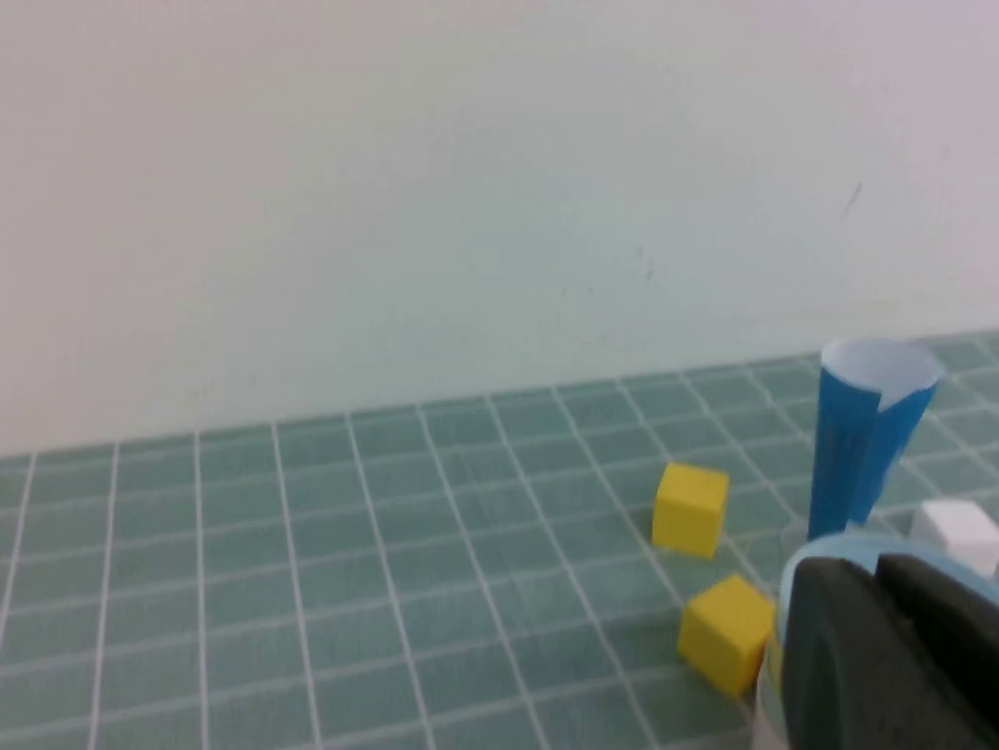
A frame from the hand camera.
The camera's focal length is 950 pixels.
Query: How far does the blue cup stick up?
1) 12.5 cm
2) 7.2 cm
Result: 1)
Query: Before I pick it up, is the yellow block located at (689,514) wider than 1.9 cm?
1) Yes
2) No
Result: 1)
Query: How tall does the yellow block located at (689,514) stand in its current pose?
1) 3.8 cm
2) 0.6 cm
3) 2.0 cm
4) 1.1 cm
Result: 1)
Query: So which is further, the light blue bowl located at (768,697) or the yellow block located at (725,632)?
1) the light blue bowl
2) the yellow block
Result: 2)
